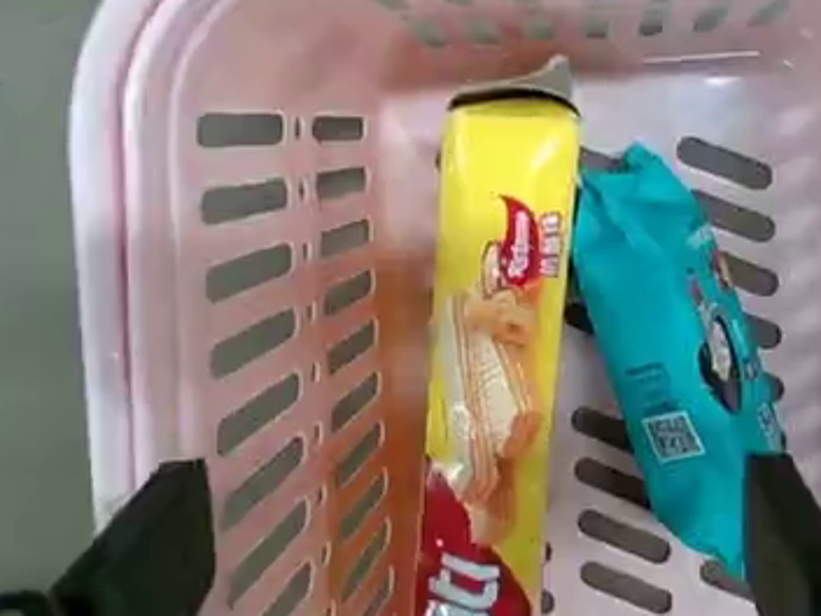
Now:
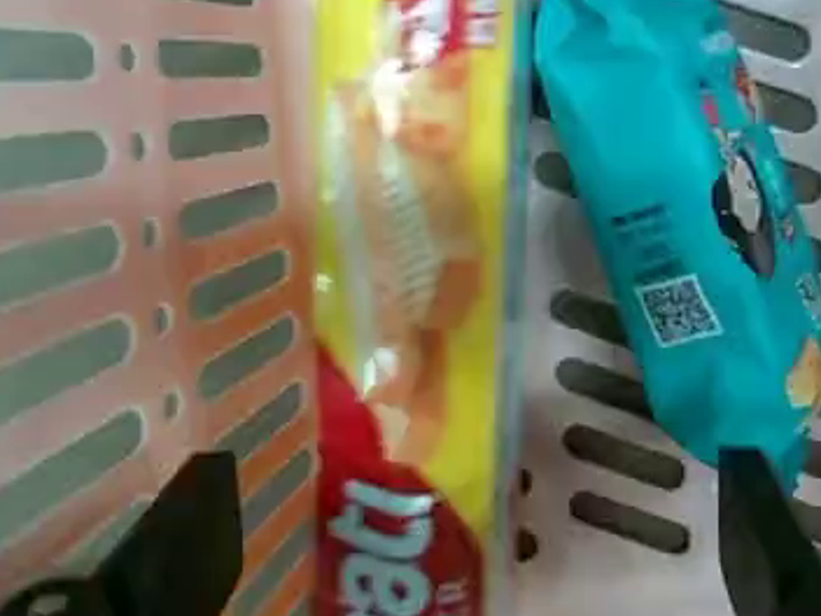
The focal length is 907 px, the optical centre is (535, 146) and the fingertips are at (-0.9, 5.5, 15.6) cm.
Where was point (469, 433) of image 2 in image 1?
[527, 528]
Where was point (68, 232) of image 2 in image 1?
[279, 380]
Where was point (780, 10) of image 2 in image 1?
[752, 205]
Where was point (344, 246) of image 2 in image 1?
[451, 399]
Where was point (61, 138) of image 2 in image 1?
[277, 318]
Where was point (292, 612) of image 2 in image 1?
out of view
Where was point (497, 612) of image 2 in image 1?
out of view
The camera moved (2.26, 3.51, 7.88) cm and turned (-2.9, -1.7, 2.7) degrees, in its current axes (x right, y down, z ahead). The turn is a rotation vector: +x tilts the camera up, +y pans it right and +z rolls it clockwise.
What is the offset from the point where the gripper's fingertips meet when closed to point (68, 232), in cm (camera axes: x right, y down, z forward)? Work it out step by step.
Match in image 1: (279, 380)
Lens distortion: small
Corrected for the turn = (279, 380) rotated by (2.9, 1.7, -2.7) degrees = (321, 341)
Disparity in x = 321 - 68 = 253 px
Pixels from centre = 321 - 535 = -214 px
Depth = (focal length × move right - pixels from centre × move ahead) / disparity = (907 × 2.26 - (-214) × 7.88) / 253 = (2049.82 - (-1686.32)) / 253 = 3736.14 / 253 = 14.8 cm
Right of the camera = (x - centre x) × depth / focal length = (68 - 535) × 14.8 / 907 = -7.6 cm
Down from the camera = (y - centre y) × depth / focal length = (232 - 146) × 14.8 / 907 = 1.4 cm
From the fingertips = (right, down, depth) - fingertips = (-7.6, 1.4, 14.8) - (-0.9, 5.5, 15.6) = (-6.7, -4.1, -0.8) cm
Between the fingers? no
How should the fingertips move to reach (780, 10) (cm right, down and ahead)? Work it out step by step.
Match in image 1: (752, 205)
Lens distortion: small
Corrected for the turn = (752, 205) rotated by (2.9, 1.7, -2.7) degrees = (782, 148)
Disparity in y = 148 - 10 = 138 px
Pixels from centre = 148 - 146 = 2 px
Depth = (focal length × move down - pixels from centre × move ahead) / disparity = (907 × 3.51 - 2 × 7.88) / 138 = (3183.57 - 15.76) / 138 = 3167.81 / 138 = 23.0 cm
Right of the camera = (x - centre x) × depth / focal length = (780 - 535) × 23.0 / 907 = 6.2 cm
Down from the camera = (y - centre y) × depth / focal length = (10 - 146) × 23.0 / 907 = -3.4 cm
From the fingertips = (right, down, depth) - fingertips = (6.2, -3.4, 23.0) - (-0.9, 5.5, 15.6) = (7.1, -8.9, 7.4) cm
Between the fingers? no
